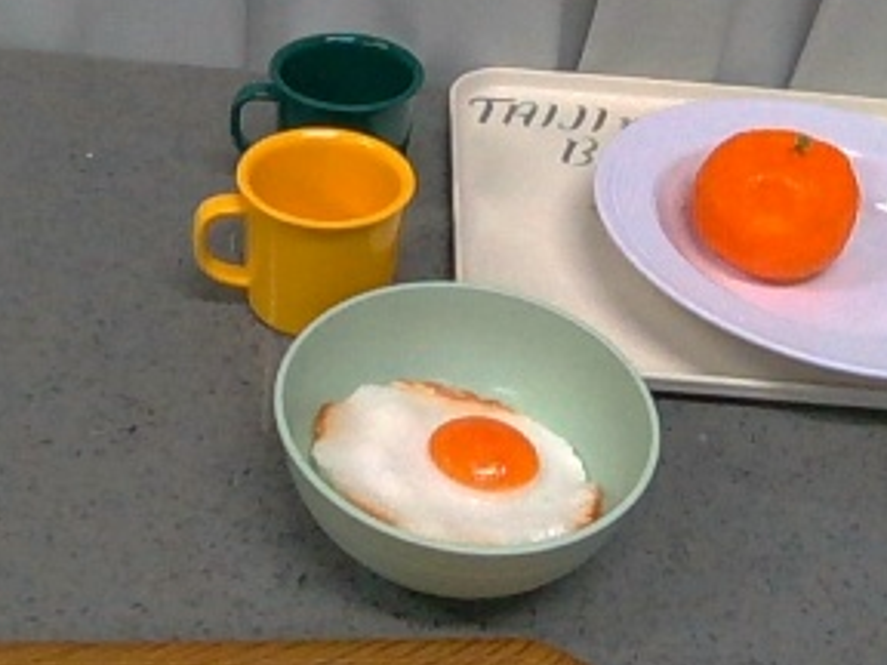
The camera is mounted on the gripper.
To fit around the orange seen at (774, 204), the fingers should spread 3 in.
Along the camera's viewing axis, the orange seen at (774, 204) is 22 in out.
